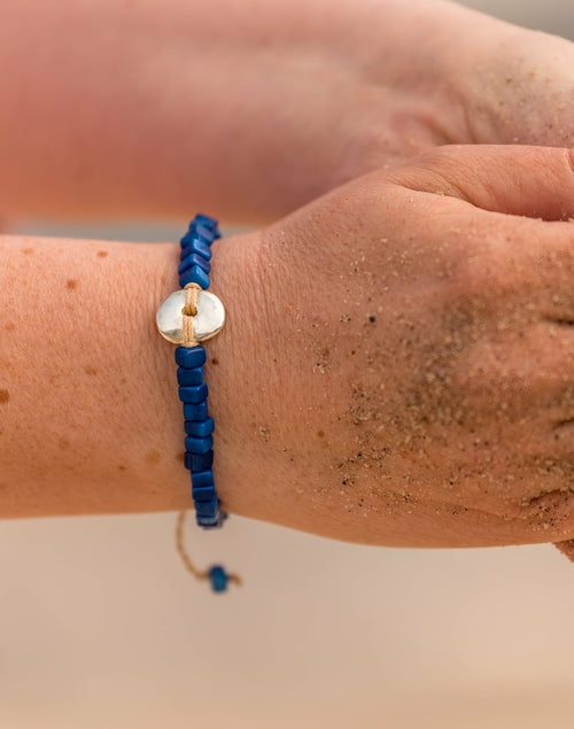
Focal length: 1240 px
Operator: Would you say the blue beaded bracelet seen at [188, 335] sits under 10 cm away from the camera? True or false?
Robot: False.
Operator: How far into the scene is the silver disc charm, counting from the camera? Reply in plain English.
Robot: Estimated at 25.3 cm.
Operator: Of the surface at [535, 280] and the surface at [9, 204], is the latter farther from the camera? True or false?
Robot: True.
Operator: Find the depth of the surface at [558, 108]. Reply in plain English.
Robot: Approximately 27.5 cm.
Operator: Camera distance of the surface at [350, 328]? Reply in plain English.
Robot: The surface at [350, 328] sits about 24.8 cm away.
